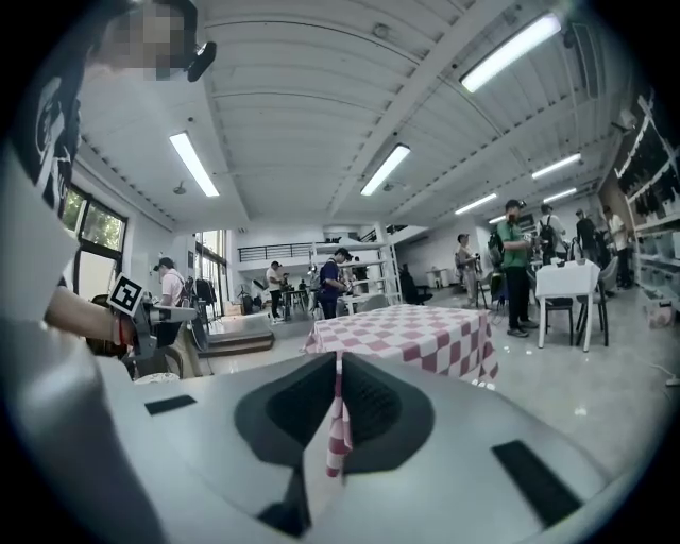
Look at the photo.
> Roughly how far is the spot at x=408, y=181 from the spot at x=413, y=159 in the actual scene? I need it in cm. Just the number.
68
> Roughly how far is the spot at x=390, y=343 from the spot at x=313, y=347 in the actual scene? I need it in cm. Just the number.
70
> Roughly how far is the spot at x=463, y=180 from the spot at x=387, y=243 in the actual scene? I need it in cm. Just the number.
243
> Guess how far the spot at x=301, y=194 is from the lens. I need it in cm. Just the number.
306
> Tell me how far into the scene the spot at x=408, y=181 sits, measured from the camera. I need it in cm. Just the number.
297
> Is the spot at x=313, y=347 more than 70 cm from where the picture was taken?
yes
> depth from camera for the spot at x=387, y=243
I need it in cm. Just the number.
400
